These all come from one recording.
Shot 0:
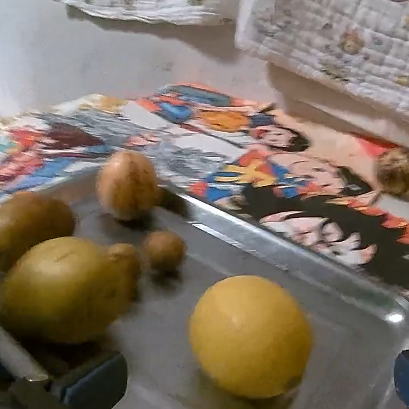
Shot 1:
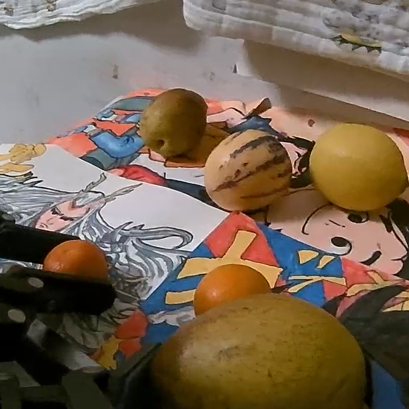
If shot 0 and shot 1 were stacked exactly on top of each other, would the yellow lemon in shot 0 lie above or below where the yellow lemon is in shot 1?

below

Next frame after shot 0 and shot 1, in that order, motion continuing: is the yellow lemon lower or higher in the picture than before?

higher

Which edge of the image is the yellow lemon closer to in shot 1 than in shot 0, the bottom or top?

top

